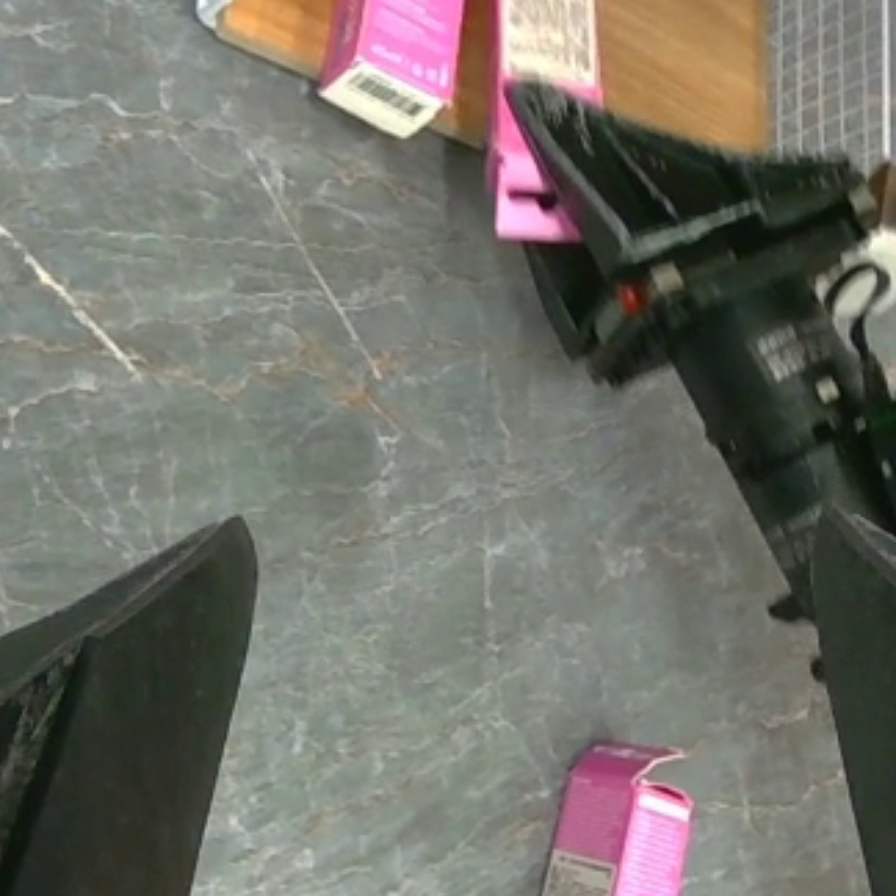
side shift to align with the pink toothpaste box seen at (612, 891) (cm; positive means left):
-2.6
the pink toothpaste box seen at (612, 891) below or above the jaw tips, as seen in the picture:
below
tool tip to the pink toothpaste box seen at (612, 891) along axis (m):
0.033
